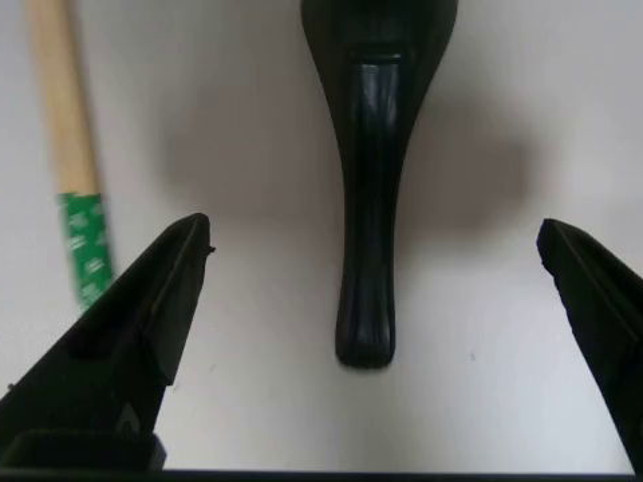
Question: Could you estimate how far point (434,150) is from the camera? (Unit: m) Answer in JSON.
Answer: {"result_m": 0.154}

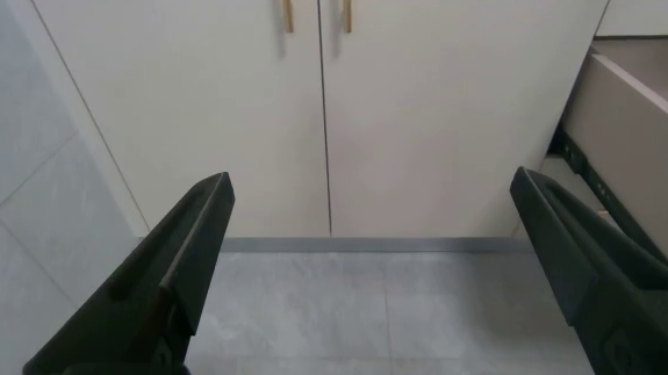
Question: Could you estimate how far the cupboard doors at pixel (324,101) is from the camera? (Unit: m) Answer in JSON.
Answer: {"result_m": 0.628}

